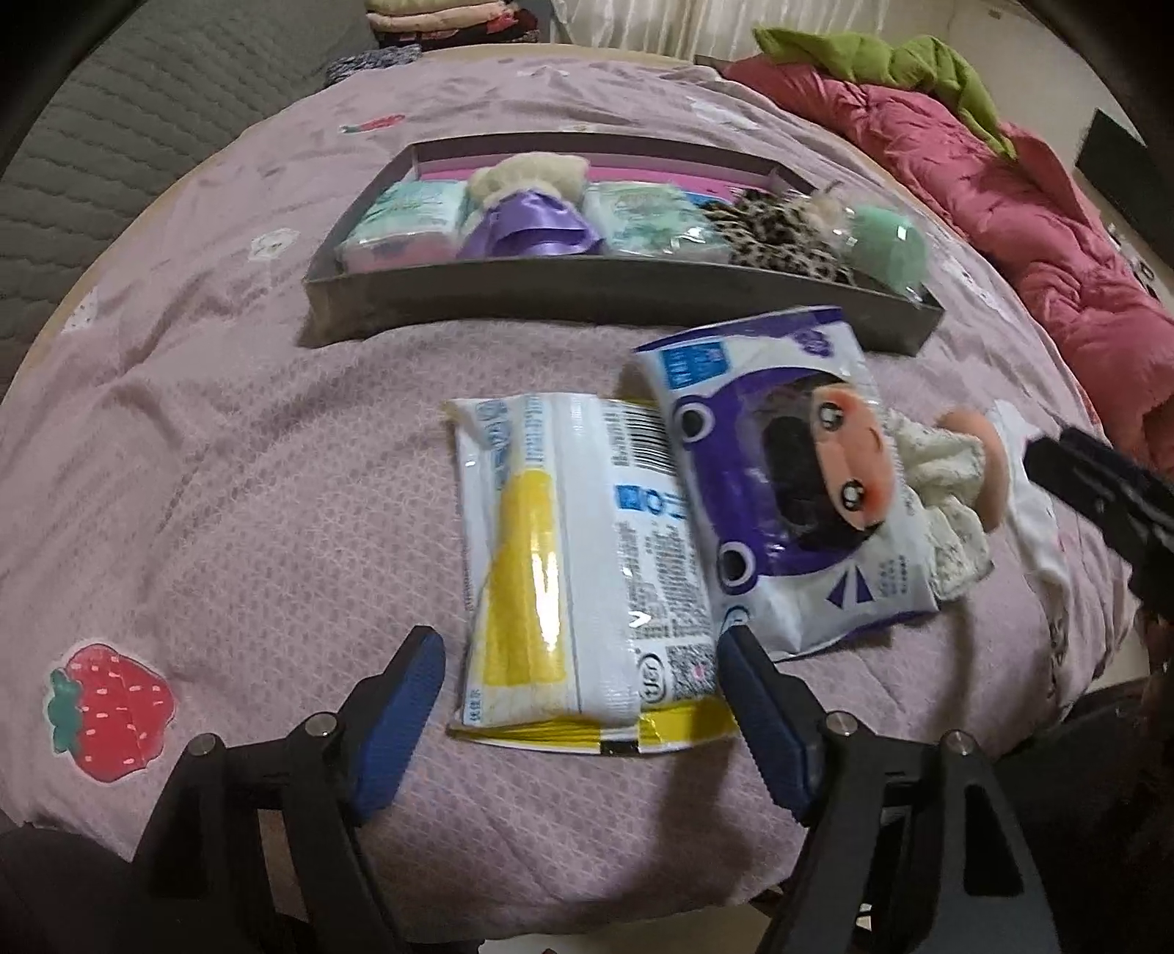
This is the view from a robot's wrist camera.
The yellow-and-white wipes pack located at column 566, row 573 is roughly 64 millimetres across.
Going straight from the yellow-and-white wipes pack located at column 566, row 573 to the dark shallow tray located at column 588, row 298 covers 103 millimetres.
